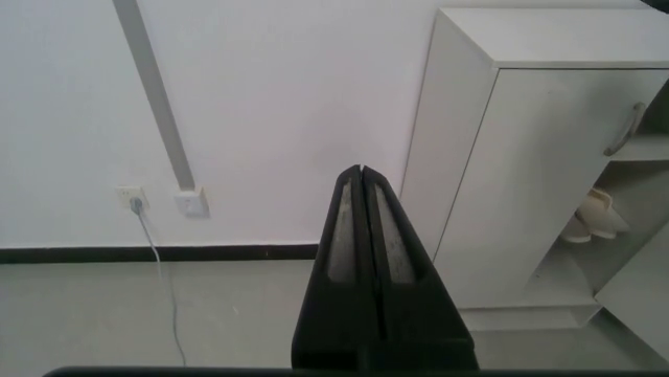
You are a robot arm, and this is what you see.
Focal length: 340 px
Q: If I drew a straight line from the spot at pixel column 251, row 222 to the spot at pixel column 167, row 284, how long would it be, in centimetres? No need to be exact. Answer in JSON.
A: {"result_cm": 30}
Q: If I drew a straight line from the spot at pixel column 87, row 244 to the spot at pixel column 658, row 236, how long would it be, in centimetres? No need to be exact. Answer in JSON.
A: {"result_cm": 133}
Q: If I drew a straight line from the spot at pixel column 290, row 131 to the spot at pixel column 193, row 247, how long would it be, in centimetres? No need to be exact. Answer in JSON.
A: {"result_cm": 47}
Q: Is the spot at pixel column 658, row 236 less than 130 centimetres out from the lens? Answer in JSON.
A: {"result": true}
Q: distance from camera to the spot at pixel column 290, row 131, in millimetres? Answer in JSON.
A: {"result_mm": 724}
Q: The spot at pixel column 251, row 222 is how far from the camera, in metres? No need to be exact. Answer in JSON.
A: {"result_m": 0.91}
